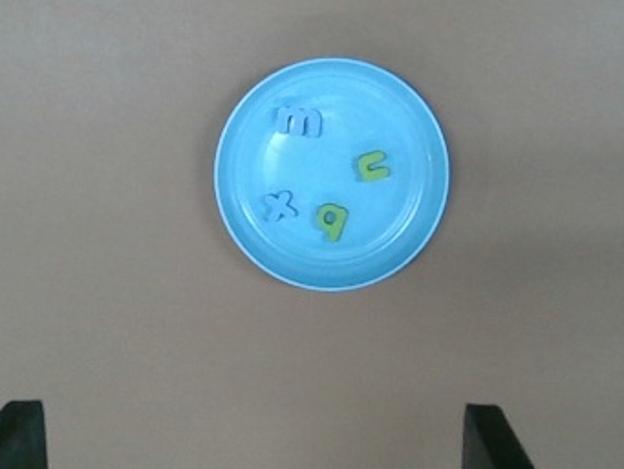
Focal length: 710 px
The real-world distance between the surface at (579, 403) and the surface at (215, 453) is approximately 34.1 cm.
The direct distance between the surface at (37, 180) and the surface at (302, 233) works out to 24.1 cm.
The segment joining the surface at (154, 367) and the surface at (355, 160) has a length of 26.4 cm.
